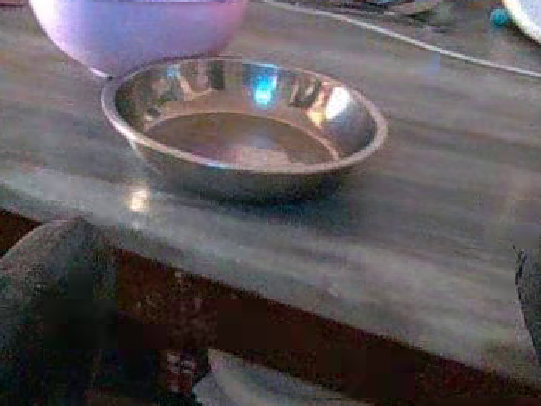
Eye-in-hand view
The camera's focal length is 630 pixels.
Estimate the real-world distance between the steel dish at pixel (244,127) and the spot at (56,361). (Unit: metres) Round it. Just the number.
Answer:
0.26
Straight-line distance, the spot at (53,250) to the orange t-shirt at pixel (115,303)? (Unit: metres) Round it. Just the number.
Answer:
Not visible.
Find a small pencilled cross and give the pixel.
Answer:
No small pencilled cross in this image.
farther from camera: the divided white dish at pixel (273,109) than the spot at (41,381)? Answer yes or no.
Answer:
Not in the image.
